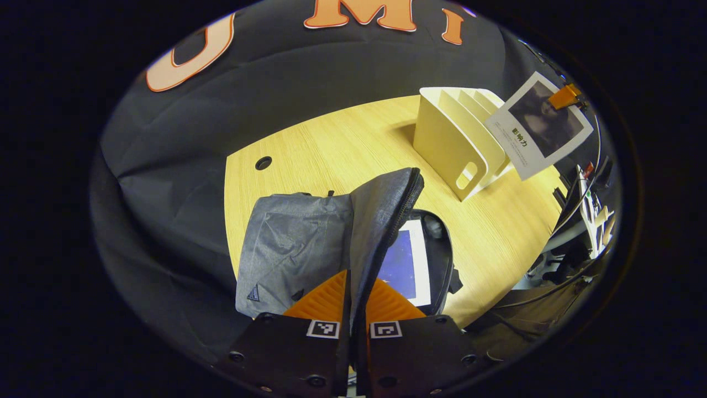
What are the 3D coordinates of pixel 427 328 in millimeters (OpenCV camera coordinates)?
(35, 67, 57)

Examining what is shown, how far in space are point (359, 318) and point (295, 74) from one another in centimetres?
56.8

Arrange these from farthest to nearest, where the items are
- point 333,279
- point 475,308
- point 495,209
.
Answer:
point 495,209, point 475,308, point 333,279

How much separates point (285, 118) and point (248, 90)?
175 millimetres

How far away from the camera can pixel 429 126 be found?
1.077 feet

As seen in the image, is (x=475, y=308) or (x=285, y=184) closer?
(x=475, y=308)

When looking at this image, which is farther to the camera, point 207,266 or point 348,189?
point 207,266

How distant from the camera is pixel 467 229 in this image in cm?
32.3

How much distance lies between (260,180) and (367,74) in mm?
509

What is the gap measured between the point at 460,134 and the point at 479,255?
28.1cm

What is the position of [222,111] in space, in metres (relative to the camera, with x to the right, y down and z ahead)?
(-0.358, -0.288, 0.323)

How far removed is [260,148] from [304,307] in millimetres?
547

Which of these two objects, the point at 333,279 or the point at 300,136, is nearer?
the point at 333,279

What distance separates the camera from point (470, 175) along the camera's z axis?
0.370m

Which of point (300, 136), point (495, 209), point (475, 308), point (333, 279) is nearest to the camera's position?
point (333, 279)

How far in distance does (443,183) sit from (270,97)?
1.757 feet

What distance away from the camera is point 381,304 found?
0.090m

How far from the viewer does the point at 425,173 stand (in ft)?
1.312

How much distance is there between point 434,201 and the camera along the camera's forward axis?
1.187ft

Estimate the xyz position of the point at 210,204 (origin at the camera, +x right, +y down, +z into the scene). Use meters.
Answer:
(-0.522, 0.004, 0.499)

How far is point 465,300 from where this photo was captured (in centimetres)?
24.7

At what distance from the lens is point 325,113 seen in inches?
21.16

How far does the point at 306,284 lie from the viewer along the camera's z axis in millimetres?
266
